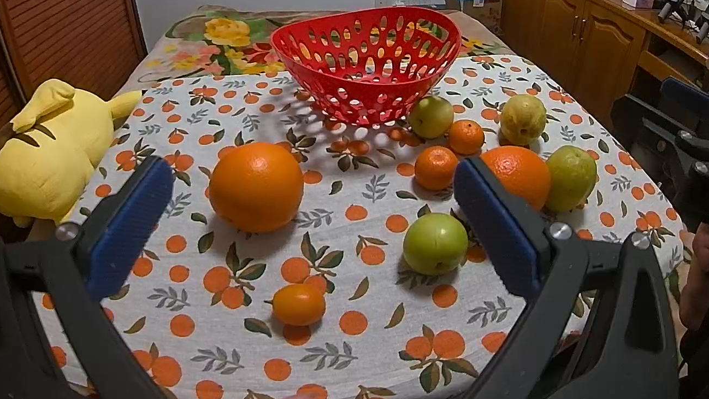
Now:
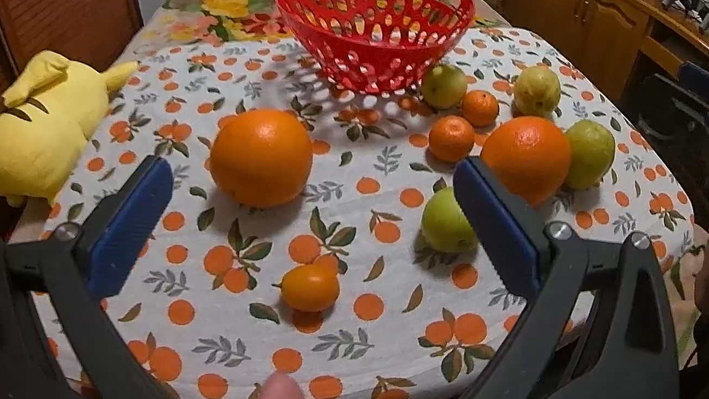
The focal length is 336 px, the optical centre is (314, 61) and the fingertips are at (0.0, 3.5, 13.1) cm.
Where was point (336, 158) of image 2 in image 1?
[327, 187]
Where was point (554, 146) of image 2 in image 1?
[533, 173]
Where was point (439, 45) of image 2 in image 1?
[427, 78]
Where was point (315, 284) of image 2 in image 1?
[302, 301]
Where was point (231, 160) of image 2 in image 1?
[229, 188]
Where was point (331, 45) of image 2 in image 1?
[323, 82]
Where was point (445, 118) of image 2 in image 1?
[430, 148]
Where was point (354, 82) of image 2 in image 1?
[346, 115]
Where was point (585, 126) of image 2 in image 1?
[567, 152]
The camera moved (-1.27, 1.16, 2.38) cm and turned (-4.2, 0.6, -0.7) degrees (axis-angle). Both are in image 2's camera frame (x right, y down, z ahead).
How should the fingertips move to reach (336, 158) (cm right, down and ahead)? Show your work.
Same point in image 1: (327, 187)
Lens distortion: small
With the camera's turn undone = (327, 187) rotated by (4.2, -0.6, 0.7) degrees = (322, 160)
Parallax in x = 322 - 336 = -14 px
Pixels from centre = 322 - 314 = 8 px
Depth = (focal length * move right - pixels from centre * move ahead) / parallax = (336 * (-1.27) - 8 * 2.38) / (-14) = (-426.72 - 19.04) / (-14) = -445.76 / (-14) = 31.8 cm
Right of the camera: about 2.1 cm
Down from the camera: about 9.4 cm
Offset = (right, down, depth) - fingertips = (2.1, 9.4, 31.8) - (0.0, 3.5, 13.1) = (2.1, 5.9, 18.7) cm
Would closing now pinch that exact spot? no
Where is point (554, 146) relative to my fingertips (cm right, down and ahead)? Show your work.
Same point in image 1: (533, 173)
Lens distortion: too large to triangulate
Depth: about 20.5 cm
Right of the camera: about 18.5 cm
Down from the camera: about 6.5 cm
Offset = (right, down, depth) - fingertips = (18.5, 6.5, 20.5) - (0.0, 3.5, 13.1) = (18.5, 3.0, 7.4) cm
Would closing now pinch that exact spot? no
